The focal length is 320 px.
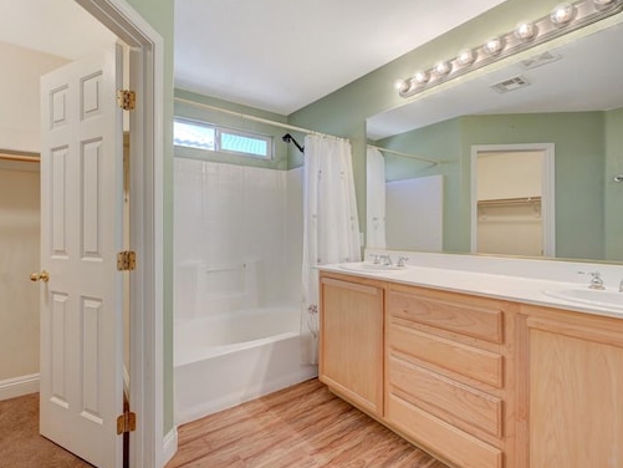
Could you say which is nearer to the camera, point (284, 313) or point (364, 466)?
point (364, 466)

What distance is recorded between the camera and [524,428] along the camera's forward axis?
125cm

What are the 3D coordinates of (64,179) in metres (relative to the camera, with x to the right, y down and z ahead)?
(-1.26, -0.28, 1.60)

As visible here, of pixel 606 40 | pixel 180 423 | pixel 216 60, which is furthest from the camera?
pixel 216 60

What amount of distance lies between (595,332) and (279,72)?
2510 mm

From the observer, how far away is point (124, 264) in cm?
146

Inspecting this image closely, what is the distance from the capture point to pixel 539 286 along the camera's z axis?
152 centimetres

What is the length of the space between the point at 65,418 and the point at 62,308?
579 mm

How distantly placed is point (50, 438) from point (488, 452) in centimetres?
220

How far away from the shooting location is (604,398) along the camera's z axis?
107cm

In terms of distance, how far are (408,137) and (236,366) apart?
2.05 metres

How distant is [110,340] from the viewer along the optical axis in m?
1.47

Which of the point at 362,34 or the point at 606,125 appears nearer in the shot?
the point at 606,125

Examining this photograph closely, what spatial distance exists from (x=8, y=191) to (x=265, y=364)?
2160 mm

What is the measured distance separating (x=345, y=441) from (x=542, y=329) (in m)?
1.21

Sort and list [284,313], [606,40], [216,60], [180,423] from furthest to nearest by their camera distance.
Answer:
[284,313], [216,60], [180,423], [606,40]

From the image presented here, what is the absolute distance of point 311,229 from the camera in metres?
2.61

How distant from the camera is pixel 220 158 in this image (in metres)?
3.06

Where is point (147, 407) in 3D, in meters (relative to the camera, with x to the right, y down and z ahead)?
(-0.77, 0.81, 1.50)

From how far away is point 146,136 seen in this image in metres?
1.48

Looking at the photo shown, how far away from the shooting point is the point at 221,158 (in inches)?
121

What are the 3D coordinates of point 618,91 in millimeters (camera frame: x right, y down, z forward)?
(1461, -679, 1509)

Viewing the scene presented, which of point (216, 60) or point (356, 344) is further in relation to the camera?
point (216, 60)
